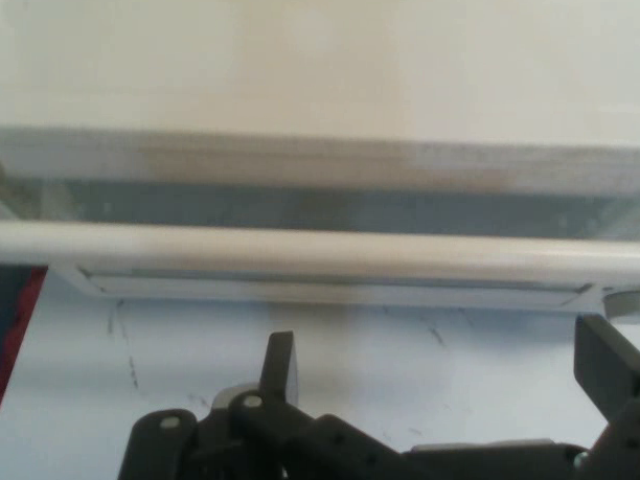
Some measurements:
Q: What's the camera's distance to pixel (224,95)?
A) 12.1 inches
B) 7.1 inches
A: A)
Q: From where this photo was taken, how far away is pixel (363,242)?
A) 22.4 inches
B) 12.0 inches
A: B)
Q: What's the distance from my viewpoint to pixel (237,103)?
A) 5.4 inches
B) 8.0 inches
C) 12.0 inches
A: C)
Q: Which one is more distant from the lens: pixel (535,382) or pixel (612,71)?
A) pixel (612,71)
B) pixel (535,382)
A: B)
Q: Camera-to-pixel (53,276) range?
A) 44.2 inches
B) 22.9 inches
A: B)
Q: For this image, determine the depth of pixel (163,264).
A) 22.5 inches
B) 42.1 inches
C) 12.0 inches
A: C)
